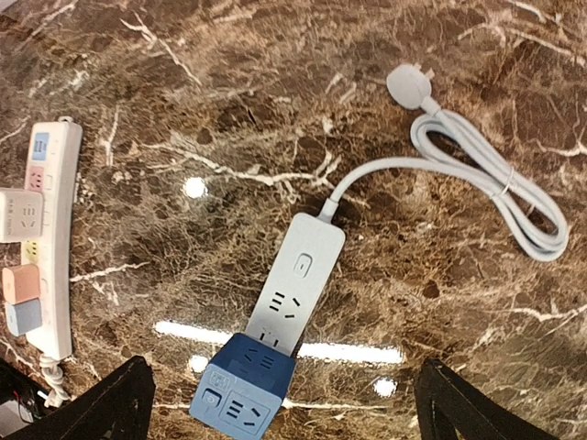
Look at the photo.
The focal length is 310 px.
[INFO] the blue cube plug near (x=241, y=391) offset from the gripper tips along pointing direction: 6.2 centimetres.
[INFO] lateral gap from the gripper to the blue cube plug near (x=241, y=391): 3.1 centimetres left.
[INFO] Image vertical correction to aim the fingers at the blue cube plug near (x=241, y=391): Down.
